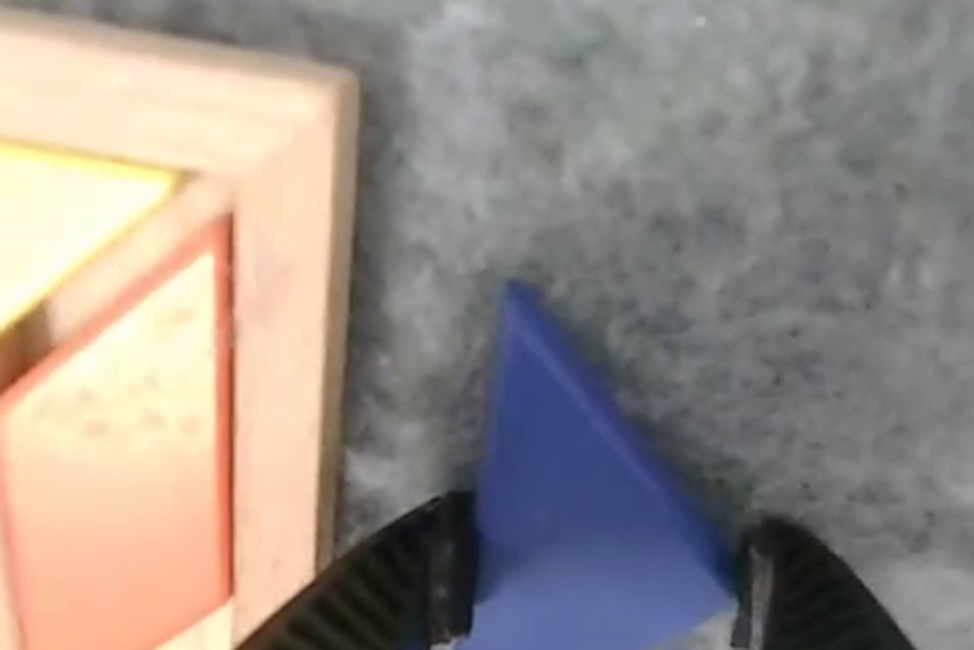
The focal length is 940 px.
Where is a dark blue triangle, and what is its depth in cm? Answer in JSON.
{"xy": [575, 528], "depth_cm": 11.6}
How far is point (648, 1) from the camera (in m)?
0.091
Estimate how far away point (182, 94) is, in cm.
9.0
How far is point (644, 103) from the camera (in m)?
0.096
